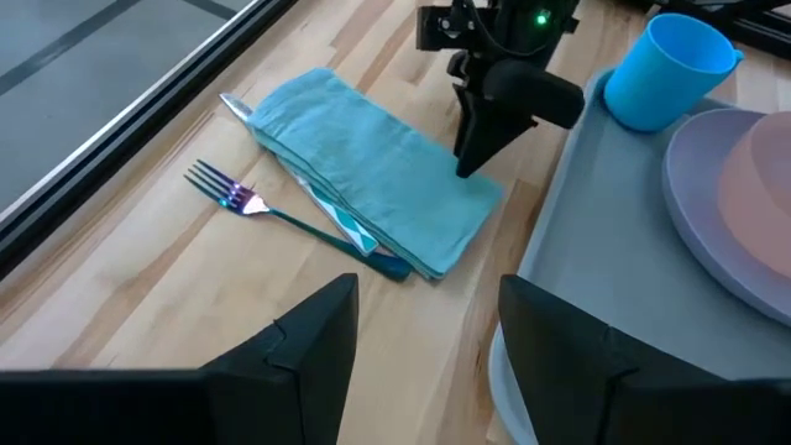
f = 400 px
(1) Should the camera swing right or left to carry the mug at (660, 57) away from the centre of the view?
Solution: left
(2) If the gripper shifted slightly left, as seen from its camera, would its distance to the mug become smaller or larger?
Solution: larger
